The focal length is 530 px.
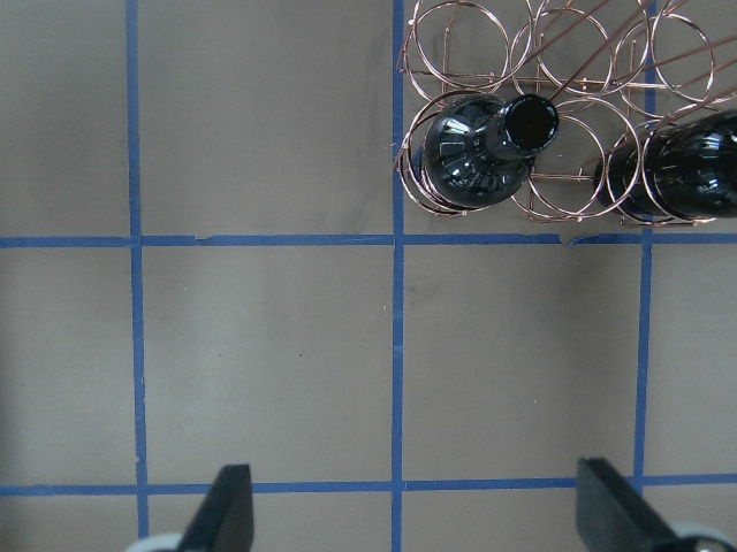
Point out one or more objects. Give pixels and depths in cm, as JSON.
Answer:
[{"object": "basket", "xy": [460, 52], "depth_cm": 49.2}]

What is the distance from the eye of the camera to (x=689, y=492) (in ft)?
1.731

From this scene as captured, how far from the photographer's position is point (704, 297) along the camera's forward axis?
0.515 metres

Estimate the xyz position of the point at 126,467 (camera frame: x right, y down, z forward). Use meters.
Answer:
(-0.240, 0.188, 0.510)

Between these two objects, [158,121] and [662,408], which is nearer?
[158,121]

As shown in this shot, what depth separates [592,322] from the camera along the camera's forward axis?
0.513 meters

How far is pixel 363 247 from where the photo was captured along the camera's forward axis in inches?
19.75

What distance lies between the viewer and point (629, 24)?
496 mm

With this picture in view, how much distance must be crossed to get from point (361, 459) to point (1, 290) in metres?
0.374

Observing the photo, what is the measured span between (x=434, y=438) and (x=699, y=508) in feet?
0.911

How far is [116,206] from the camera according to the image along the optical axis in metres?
0.492

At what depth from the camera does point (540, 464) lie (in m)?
0.522

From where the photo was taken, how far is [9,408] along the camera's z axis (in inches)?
19.79

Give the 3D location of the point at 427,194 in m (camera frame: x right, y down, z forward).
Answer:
(0.040, -0.060, 0.411)

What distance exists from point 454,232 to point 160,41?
321mm

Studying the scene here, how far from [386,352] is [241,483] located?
1.245ft
